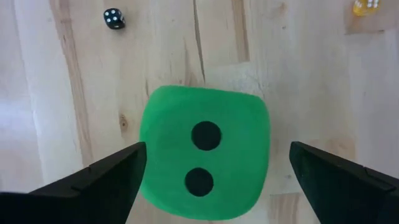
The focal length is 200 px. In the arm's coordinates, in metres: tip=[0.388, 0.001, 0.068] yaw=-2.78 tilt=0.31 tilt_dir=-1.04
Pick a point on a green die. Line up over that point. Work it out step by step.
Green die: pixel (206, 152)
Going straight down, the gripper lands at: (219, 147)
Gap right in the picture ~ -0.007 m
Gap up in the picture ~ -0.003 m
Picture right, in the arm's axes = (cos(yaw), sin(yaw)) = (cos(-2.78), sin(-2.78)) = (-0.935, -0.354)
Picture up, in the arm's axes = (-sin(yaw), cos(yaw)) = (0.354, -0.935)
Move = gap right * picture right + gap up * picture up = -0.007 * (-0.935, -0.354) + (-0.003) * (0.354, -0.935) = (0.005, 0.005) m
New position = tip + move = (0.388, 0.001) + (0.005, 0.005) = (0.393, 0.006) m
Length of the move = sqrt(0.005**2 + 0.005**2) = 0.007 m
Lined up before the move (within 0.02 m)? 0.007 < 0.02, so yes
